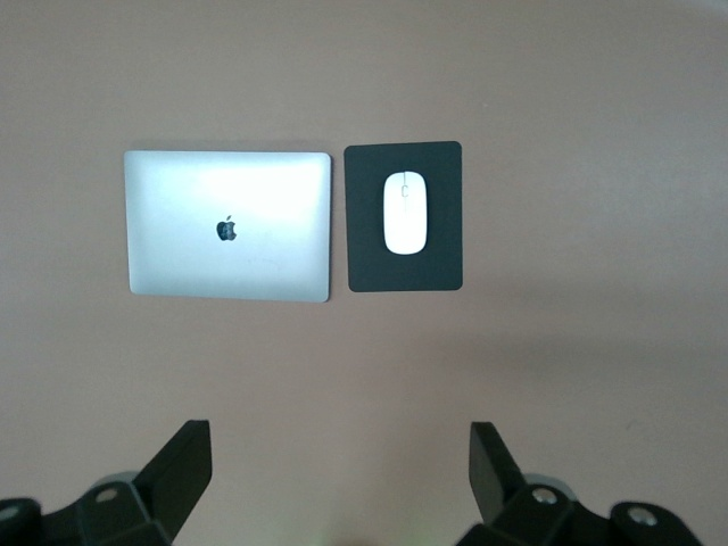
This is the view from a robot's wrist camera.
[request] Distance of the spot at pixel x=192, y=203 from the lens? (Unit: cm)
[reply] It's about 63.8 centimetres away.
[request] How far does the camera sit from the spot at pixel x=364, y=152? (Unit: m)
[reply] 0.619 metres.
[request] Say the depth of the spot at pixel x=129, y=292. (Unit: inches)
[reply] Maybe 26.4 inches.
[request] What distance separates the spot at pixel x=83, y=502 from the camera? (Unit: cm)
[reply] The depth is 10.2 centimetres.
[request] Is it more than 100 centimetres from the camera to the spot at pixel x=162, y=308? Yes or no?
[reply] no
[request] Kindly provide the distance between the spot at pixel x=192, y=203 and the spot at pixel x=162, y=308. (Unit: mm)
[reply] It comes to 170 millimetres.
